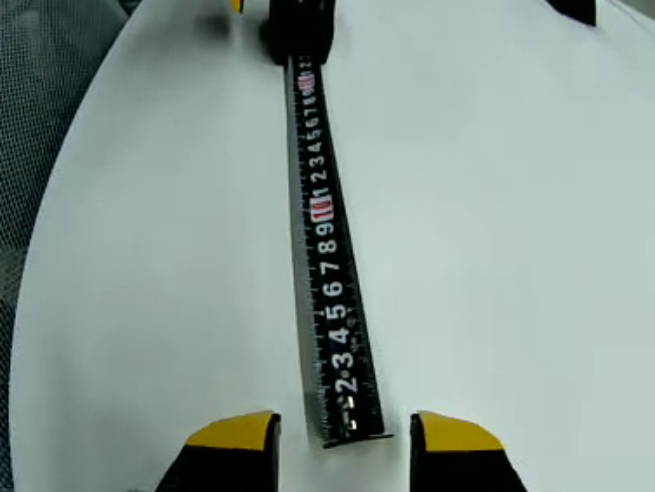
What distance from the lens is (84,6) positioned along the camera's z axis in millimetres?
245

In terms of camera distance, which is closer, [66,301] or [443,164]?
[66,301]

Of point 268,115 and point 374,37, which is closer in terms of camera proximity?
point 268,115

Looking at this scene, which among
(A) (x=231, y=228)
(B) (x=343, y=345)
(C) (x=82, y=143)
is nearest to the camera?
(B) (x=343, y=345)

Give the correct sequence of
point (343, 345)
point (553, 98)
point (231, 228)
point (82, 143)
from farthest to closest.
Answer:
point (553, 98) → point (82, 143) → point (231, 228) → point (343, 345)

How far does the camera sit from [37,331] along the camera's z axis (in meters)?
0.14

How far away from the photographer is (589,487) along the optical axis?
0.391ft

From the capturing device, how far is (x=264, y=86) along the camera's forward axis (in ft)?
0.75

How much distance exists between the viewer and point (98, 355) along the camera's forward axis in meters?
0.14

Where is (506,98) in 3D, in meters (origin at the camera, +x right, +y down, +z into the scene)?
(0.133, -0.110, 0.235)

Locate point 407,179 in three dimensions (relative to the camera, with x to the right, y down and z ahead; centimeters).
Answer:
(4.3, -3.6, 19.4)

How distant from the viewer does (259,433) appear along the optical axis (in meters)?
0.09

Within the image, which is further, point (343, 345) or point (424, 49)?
point (424, 49)

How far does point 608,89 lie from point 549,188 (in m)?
0.20

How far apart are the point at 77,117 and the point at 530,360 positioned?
325 millimetres

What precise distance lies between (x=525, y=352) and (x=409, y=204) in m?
0.10

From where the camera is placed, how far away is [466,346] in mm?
154

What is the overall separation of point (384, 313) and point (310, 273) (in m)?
0.04

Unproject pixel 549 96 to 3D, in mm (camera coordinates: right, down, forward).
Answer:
(181, -121, 242)

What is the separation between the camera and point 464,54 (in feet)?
0.84

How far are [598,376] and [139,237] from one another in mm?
250

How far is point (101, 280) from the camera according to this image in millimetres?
160

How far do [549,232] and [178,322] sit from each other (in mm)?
201
